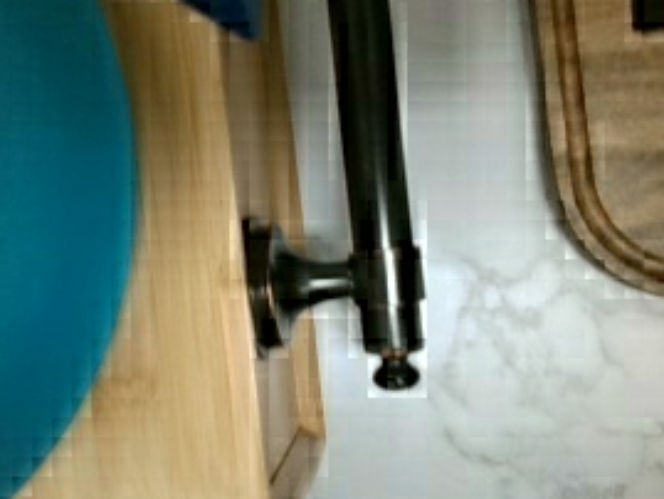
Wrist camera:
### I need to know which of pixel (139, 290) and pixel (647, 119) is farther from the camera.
pixel (647, 119)

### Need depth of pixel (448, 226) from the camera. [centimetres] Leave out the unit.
34.6

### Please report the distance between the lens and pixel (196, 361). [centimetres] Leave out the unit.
22.7

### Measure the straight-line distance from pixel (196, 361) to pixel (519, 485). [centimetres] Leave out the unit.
18.8

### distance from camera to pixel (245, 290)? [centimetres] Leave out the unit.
22.5

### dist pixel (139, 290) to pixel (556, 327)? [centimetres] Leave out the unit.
19.5

